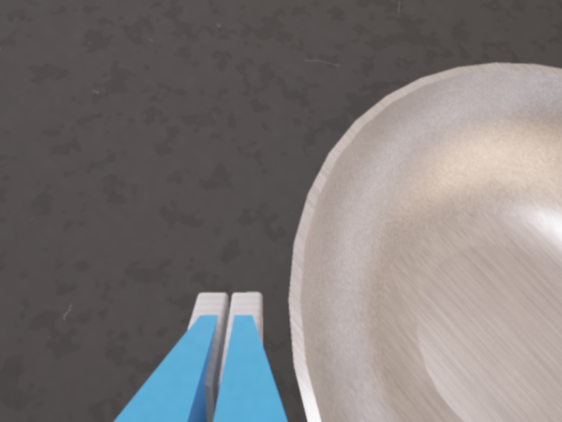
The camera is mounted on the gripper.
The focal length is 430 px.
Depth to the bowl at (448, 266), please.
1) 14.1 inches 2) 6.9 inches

2)

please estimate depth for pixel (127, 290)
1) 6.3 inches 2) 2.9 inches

1)

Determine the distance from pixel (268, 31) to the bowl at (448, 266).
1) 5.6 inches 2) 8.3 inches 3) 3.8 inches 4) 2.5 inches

1)

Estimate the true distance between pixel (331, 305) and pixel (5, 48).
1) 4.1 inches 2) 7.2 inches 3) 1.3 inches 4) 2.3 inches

2)

